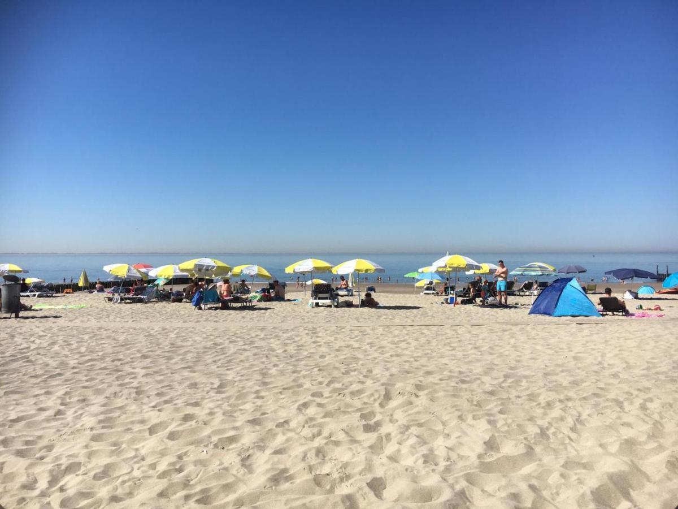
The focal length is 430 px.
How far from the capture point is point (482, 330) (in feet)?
30.7

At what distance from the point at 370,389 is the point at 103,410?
9.06 feet

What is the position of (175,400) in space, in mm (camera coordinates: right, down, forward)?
(-1742, 1555, 4570)

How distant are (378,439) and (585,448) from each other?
1.63 meters

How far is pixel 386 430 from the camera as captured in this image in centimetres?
376

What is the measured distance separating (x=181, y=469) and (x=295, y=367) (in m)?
2.86

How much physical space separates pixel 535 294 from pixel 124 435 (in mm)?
22319

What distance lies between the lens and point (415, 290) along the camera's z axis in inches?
1109

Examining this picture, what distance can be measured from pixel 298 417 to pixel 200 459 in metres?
1.05

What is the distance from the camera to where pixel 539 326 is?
9680mm

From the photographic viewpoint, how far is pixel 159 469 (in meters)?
3.08

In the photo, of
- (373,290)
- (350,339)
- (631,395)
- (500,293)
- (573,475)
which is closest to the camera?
(573,475)

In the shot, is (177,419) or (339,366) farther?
(339,366)

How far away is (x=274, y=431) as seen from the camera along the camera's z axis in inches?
147

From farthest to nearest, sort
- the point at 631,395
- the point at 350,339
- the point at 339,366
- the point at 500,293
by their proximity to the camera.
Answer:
the point at 500,293 → the point at 350,339 → the point at 339,366 → the point at 631,395

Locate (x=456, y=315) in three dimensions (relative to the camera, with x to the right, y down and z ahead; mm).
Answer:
(3515, 1812, 12758)

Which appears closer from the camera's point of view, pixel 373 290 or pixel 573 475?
pixel 573 475

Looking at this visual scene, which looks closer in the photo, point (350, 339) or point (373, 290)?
point (350, 339)

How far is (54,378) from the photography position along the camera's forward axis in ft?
17.7

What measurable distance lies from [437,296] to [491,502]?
20.3 meters

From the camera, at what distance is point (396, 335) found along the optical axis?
869cm

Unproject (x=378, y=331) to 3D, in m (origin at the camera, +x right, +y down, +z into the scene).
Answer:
(0.85, 1.65, 9.21)

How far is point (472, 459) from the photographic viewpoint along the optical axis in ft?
10.6
